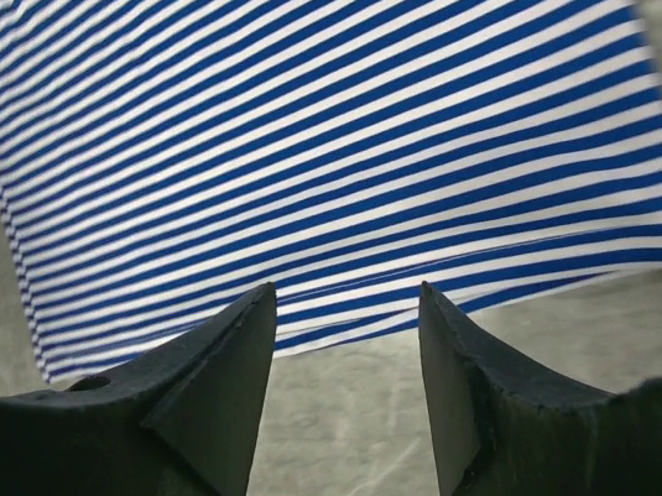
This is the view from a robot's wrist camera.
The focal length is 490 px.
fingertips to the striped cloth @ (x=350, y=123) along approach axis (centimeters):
10.3
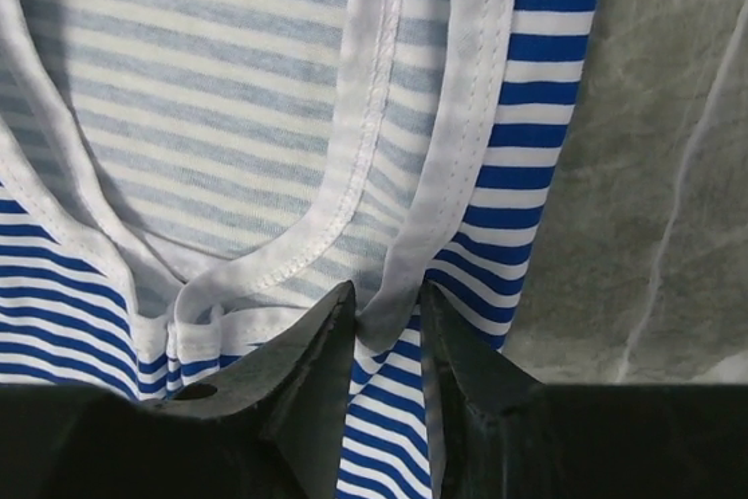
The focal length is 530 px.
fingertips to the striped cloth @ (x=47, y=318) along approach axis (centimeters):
1.4
